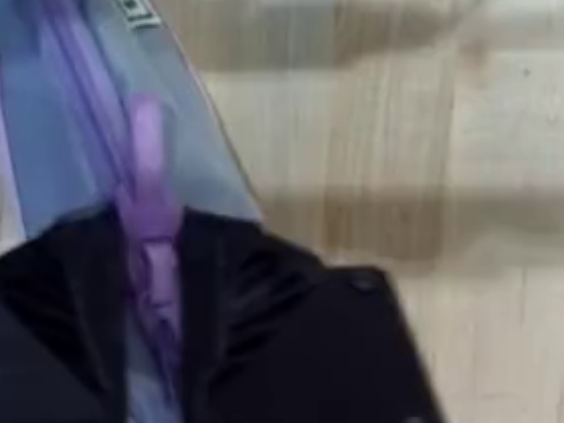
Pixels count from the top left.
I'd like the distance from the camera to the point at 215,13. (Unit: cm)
Roughly 29.5 centimeters.
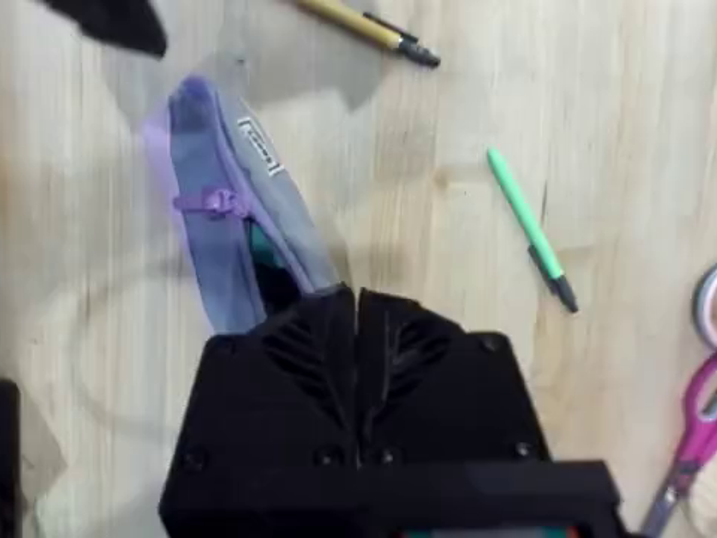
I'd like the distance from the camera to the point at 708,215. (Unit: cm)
Roughly 45.3 centimeters.
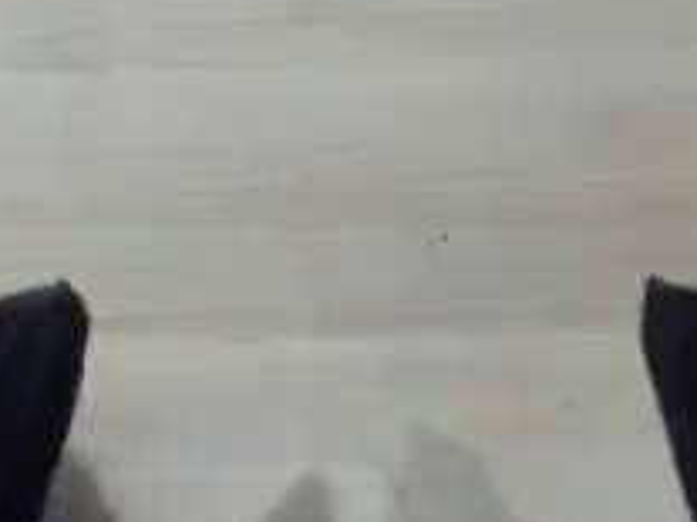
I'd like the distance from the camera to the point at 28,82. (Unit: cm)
Roughly 39.0 centimeters.
